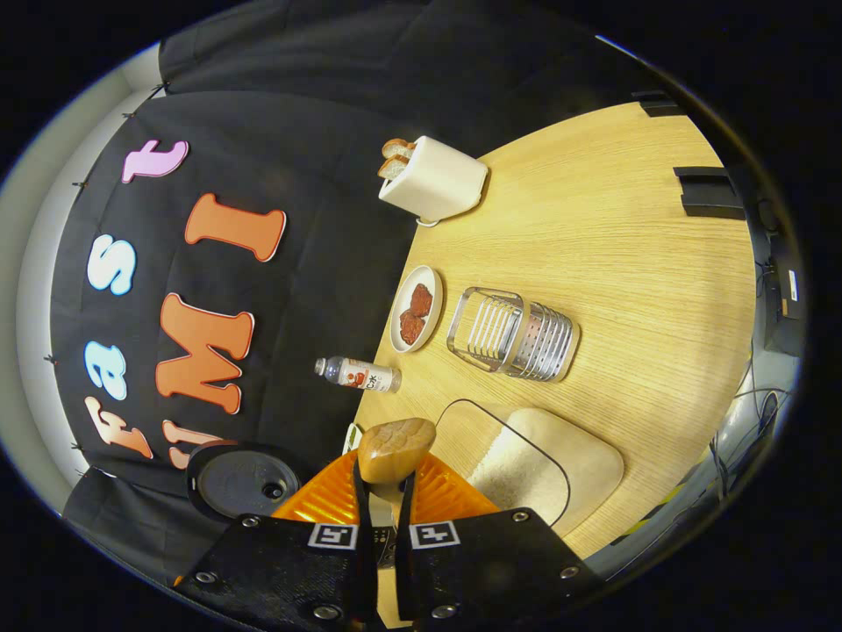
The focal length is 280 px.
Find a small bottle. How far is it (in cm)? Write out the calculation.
Location: (356, 375)
Opposite edges: (315, 365), (399, 383)
Size in the image = sqrt((399 - 315)^2 + (383 - 365)^2) = 86 px
Actual size ≈ 18.6 cm
Distance = focal length * actual size / size in the image = 280 * 18.6 / 86 = 60.6 cm
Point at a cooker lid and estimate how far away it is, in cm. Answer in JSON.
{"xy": [242, 483], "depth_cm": 38.5}
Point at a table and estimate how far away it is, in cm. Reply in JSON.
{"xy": [607, 229], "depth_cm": 20.9}
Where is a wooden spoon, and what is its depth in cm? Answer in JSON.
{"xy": [396, 448], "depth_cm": 9.8}
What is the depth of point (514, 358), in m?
0.207
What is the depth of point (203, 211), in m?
0.634
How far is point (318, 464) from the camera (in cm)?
90.8
